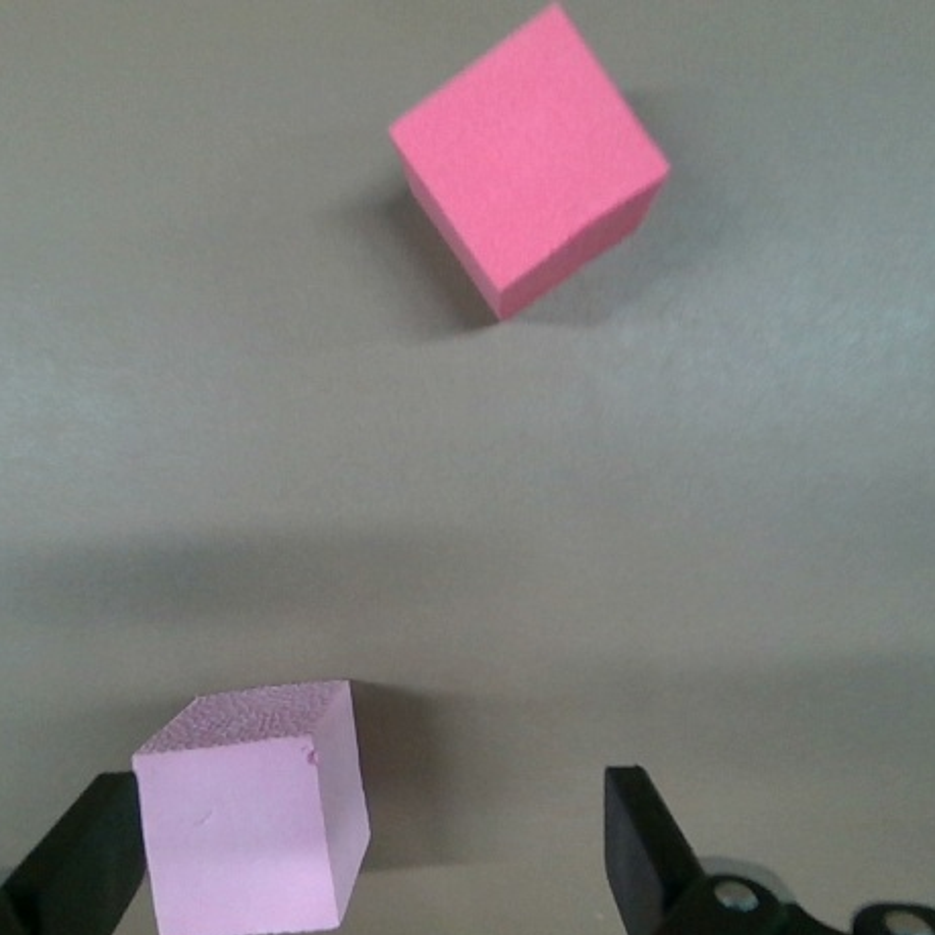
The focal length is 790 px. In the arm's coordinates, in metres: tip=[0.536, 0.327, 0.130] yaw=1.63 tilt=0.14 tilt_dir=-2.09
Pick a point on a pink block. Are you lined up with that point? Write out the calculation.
Pink block: at (247, 783)
Going straight down, the gripper lands at: (436, 637)
Offset right in the image ≈ -0.051 m
Offset up in the image ≈ -0.030 m
Image right, in the arm's axes = (cos(yaw), sin(yaw)) = (cos(1.63), sin(1.63)) = (-0.059, 0.998)
Image up, in the arm's axes = (-sin(yaw), cos(yaw)) = (-0.998, -0.059)
Move = offset right · image right + offset up · image up = -0.051 · (-0.059, 0.998) + (-0.030) · (-0.998, -0.059) = (0.033, -0.049) m
New position = tip + move = (0.536, 0.327) + (0.033, -0.049) = (0.569, 0.278) m
Distance to move = √(0.033² + (-0.049)²) = 0.059 m
Lined up (within 0.02 m)? 0.059 ≥ 0.02, so no
